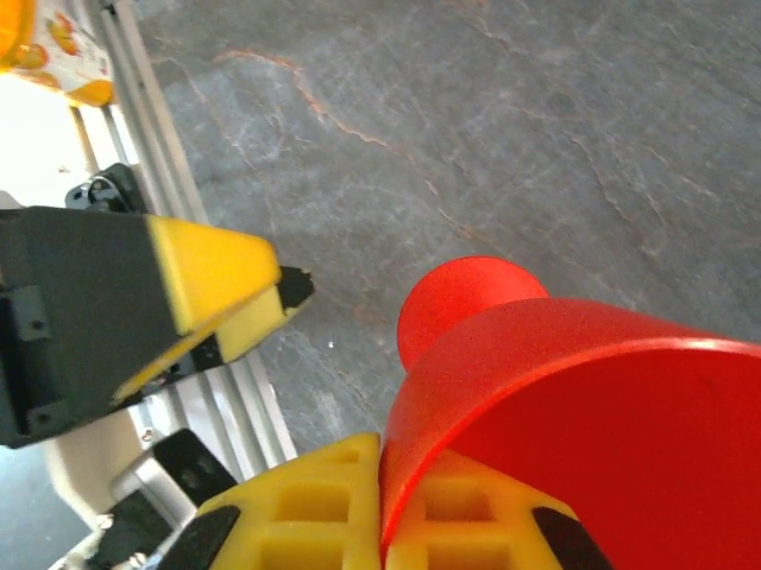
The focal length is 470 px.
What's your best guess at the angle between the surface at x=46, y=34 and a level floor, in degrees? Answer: 76
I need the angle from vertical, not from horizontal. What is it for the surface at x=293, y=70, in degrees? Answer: 90
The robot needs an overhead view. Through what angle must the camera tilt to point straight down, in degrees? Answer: 14
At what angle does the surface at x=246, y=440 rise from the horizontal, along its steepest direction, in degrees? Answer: 5
